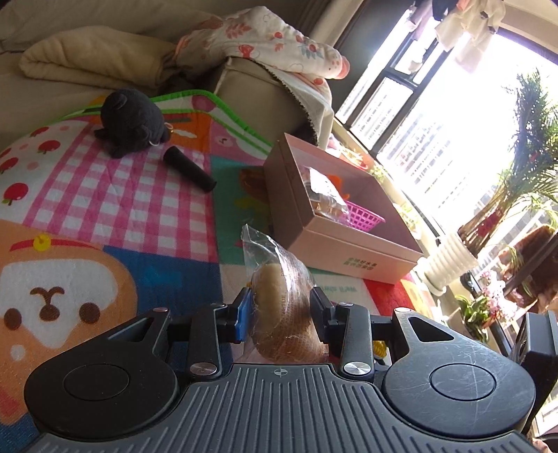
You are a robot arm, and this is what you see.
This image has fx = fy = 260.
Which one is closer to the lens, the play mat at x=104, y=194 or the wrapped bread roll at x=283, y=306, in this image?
The wrapped bread roll is closer.
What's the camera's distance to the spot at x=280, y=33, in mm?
Around 457mm.
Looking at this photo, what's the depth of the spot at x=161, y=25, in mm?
It's 671mm away.
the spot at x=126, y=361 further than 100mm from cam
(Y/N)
N
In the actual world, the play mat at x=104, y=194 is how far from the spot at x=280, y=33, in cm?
It comes to 49.9cm.
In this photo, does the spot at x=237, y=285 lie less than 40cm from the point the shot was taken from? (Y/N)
Y
